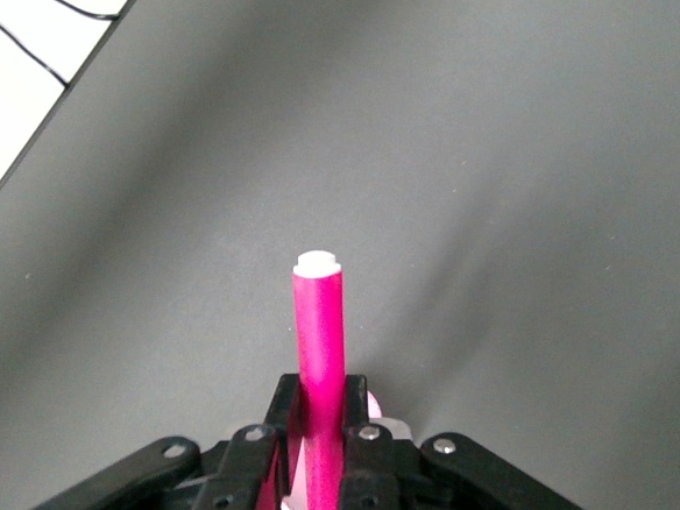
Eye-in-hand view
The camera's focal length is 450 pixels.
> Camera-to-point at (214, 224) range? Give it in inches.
16.8
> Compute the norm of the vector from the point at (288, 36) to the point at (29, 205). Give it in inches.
11.7
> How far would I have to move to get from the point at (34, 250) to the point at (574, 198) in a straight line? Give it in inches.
20.2
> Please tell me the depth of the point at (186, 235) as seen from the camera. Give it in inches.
16.9
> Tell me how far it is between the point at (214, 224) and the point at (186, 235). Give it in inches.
1.1
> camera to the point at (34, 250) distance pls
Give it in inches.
17.3
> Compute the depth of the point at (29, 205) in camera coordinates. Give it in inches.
17.4
